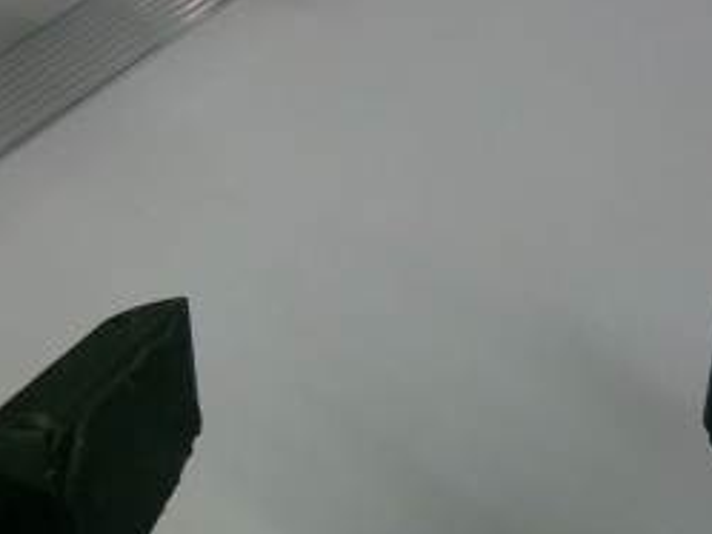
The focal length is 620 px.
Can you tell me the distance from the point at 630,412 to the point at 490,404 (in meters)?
0.04

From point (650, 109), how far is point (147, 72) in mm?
243

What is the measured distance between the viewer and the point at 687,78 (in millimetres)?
239

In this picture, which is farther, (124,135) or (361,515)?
(124,135)

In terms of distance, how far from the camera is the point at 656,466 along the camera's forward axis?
0.516 ft

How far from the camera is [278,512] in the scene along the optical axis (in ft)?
0.57

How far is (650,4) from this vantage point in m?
0.27

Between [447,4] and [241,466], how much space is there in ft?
0.78

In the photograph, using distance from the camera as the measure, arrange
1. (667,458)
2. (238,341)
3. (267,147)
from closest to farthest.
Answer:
(667,458), (238,341), (267,147)

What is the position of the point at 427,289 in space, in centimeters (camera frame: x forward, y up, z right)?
(20.9, -0.8, 2.4)

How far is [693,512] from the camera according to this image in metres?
0.15

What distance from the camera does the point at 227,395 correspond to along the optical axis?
20.2 cm

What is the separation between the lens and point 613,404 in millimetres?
170

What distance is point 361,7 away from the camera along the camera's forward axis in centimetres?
32.3

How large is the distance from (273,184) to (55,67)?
175mm

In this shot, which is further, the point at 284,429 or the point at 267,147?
the point at 267,147

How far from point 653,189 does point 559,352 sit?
73 millimetres

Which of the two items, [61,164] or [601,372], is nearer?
[601,372]

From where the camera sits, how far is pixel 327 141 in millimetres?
266

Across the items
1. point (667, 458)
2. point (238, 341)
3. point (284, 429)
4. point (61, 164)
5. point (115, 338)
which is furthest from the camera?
point (61, 164)

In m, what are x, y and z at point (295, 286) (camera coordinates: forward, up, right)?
(0.223, -0.007, -0.021)

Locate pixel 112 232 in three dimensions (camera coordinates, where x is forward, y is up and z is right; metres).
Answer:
(0.262, 0.014, -0.099)

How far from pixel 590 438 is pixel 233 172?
0.18 m
